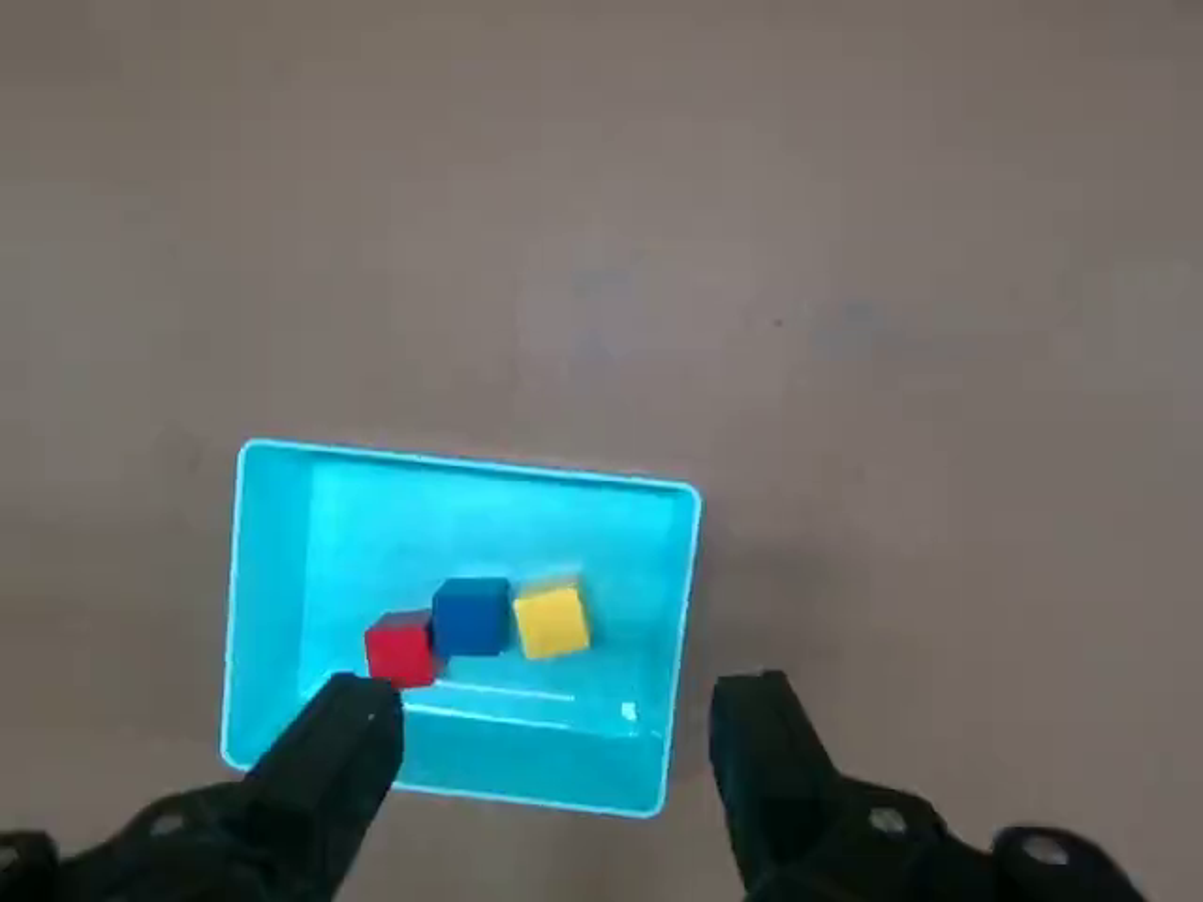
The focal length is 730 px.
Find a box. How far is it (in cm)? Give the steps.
Location: (472, 517)
Edge pixels: (437, 794), (472, 462)
Size in the image = √((472 − 437)² + (794 − 462)²) = 334 px
Physical size ≈ 25.0 cm
Depth = focal length × physical size ÷ size in the image = 730 × 25.0 ÷ 334 = 54.6 cm
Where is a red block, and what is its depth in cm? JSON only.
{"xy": [399, 649], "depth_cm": 55.4}
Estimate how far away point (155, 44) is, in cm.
56.9
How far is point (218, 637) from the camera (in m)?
0.613
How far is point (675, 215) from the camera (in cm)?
57.0
